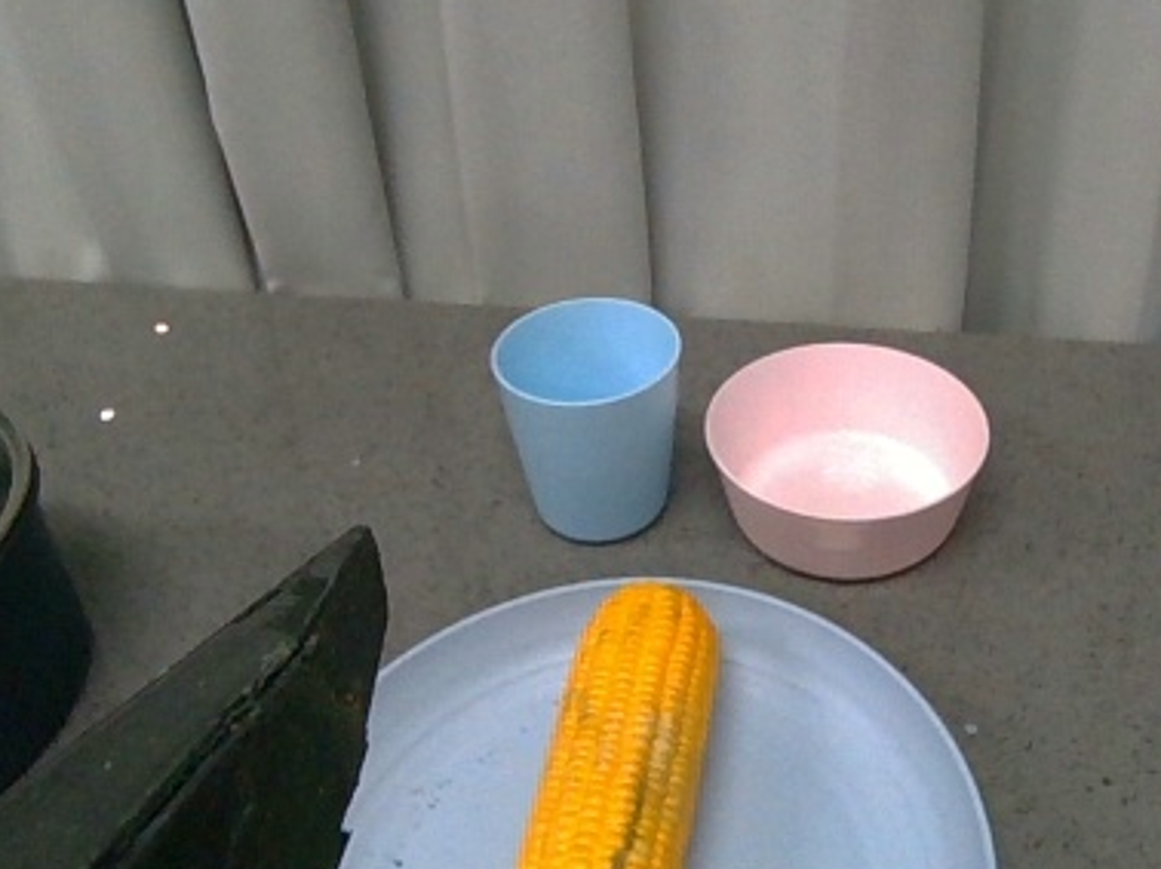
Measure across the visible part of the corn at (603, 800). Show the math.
Real size ~ 4.6 cm
Edges: (541, 785), (690, 823)
Apparent size = sqrt((690 - 541)**2 + (823 - 785)**2) = 154 px
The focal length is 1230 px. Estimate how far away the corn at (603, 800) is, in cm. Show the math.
Distance from the camera = focal length * real size / apparent size = 1230 * 4.6 / 154 = 36.7 cm
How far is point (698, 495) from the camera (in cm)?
54.3
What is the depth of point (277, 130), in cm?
62.2
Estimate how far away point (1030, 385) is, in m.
0.615
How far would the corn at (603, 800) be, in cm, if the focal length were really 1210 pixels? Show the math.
Distance from the camera = focal length * real size / apparent size = 1210 * 4.6 / 154 = 36.1 cm
